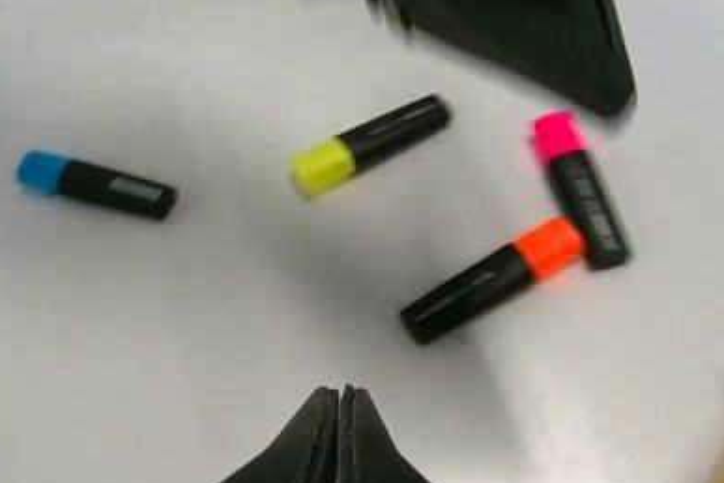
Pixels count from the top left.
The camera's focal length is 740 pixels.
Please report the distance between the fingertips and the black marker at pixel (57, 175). 0.376 metres.
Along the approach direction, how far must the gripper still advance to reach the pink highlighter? 0.247 metres.
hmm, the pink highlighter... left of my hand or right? Right.
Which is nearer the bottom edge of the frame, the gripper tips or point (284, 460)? Point (284, 460).
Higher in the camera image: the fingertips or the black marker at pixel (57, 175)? The black marker at pixel (57, 175).
